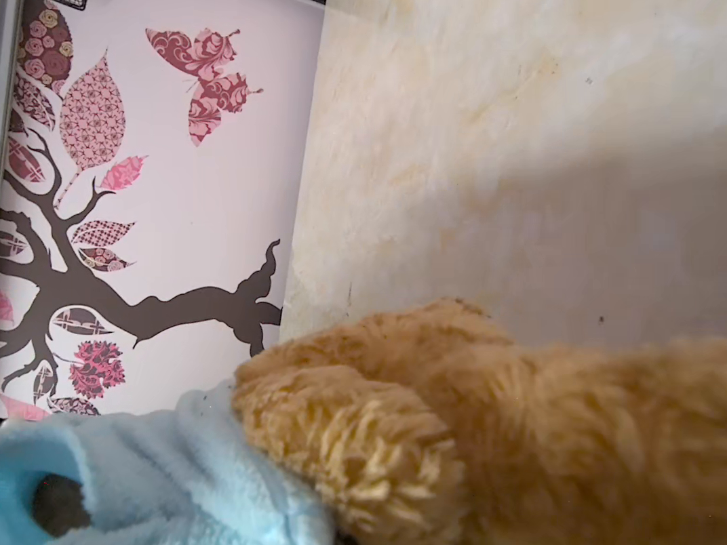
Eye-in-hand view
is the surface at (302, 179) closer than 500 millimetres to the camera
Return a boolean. false
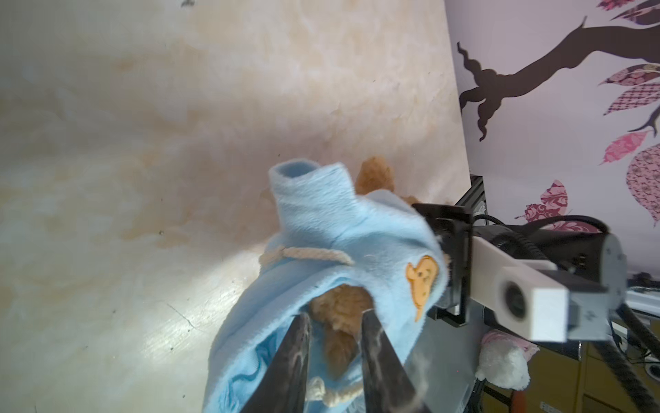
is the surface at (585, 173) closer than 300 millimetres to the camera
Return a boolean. false
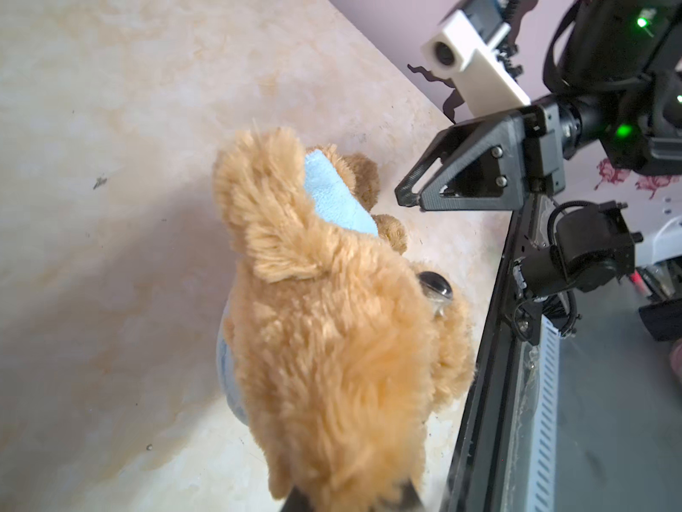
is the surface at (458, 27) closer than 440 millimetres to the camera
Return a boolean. true
